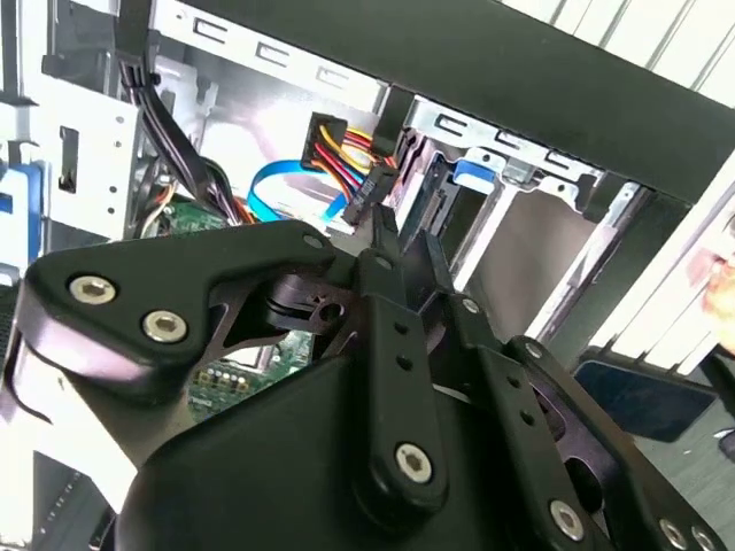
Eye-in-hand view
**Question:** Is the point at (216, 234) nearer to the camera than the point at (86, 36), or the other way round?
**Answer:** The point at (216, 234)

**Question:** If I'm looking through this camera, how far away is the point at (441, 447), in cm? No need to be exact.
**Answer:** 7 centimeters

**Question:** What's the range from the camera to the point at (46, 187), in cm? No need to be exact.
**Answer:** 19 centimeters

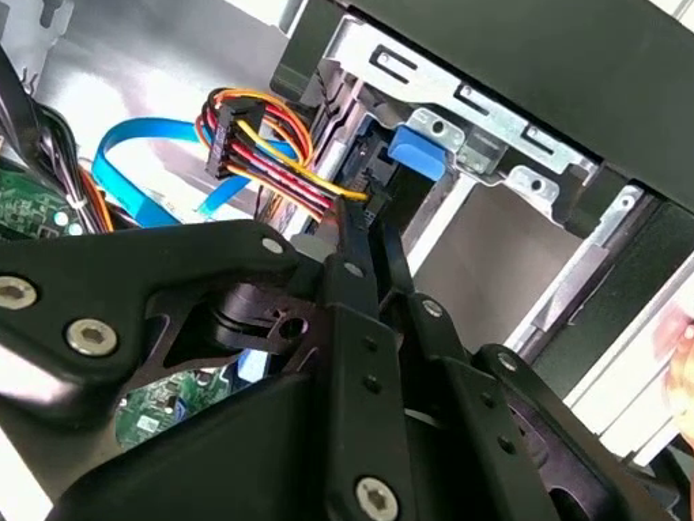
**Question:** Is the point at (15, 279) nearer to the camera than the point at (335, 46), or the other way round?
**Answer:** The point at (15, 279)

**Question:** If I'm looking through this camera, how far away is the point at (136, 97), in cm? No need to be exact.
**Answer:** 29 centimeters

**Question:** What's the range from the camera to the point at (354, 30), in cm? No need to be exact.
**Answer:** 13 centimeters

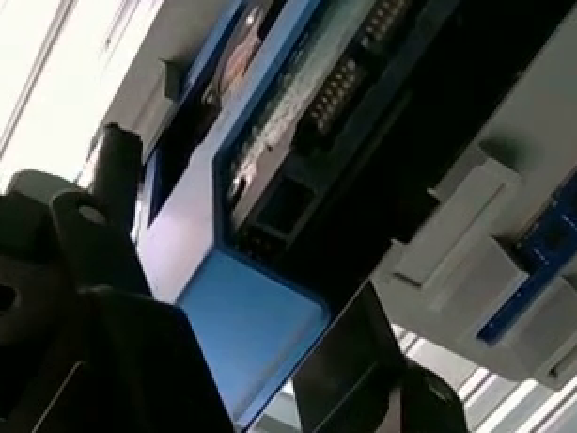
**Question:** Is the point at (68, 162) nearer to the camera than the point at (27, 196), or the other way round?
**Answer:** The point at (27, 196)

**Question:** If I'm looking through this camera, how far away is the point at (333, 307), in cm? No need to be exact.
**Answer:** 12 centimeters

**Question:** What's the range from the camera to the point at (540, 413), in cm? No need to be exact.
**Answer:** 34 centimeters

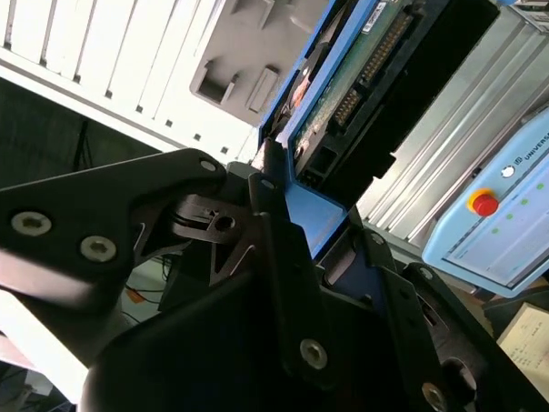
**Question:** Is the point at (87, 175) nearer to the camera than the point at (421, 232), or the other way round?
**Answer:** The point at (87, 175)

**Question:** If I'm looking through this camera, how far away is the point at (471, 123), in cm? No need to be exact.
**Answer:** 47 centimeters

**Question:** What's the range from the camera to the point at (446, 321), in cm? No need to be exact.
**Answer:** 11 centimeters

